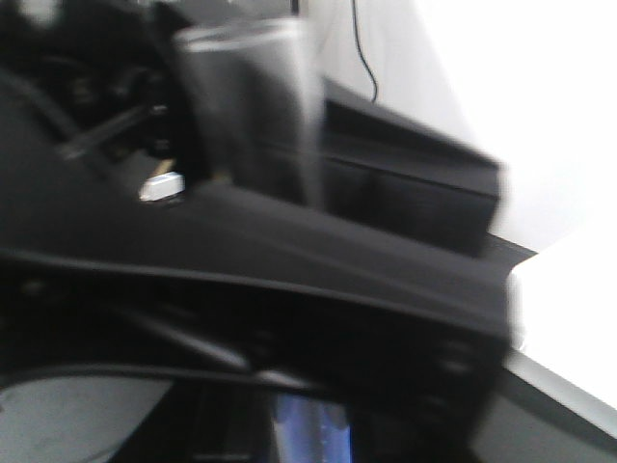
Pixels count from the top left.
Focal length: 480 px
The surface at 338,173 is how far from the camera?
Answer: It's about 11.1 cm away.
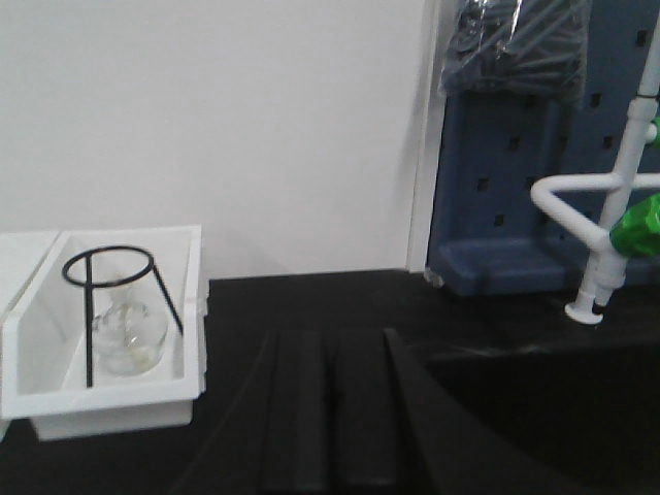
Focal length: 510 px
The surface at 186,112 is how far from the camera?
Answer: It's about 62.5 cm away.
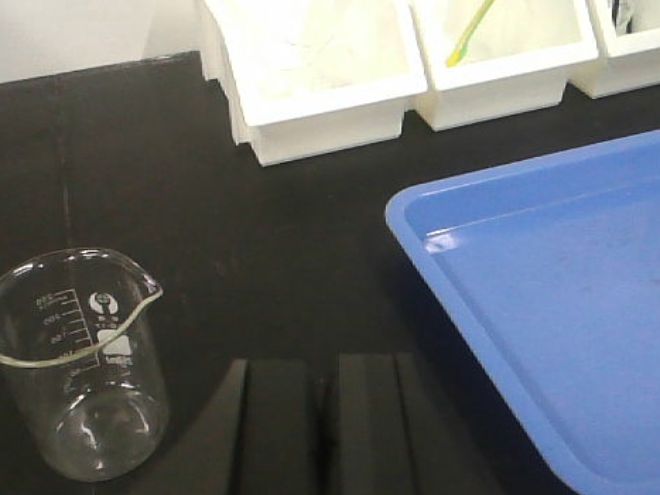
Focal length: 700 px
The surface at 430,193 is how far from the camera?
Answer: It's about 49.6 cm away.
